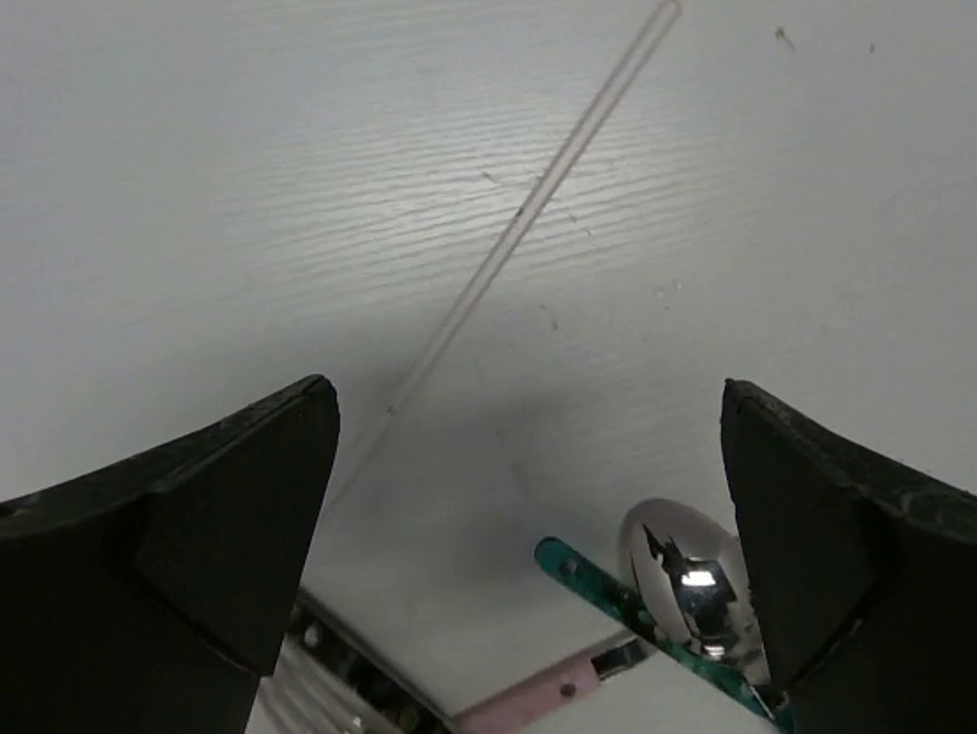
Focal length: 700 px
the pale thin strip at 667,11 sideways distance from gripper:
5 cm to the right.
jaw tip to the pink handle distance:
16 cm.
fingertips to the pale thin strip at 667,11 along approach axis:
17 cm.
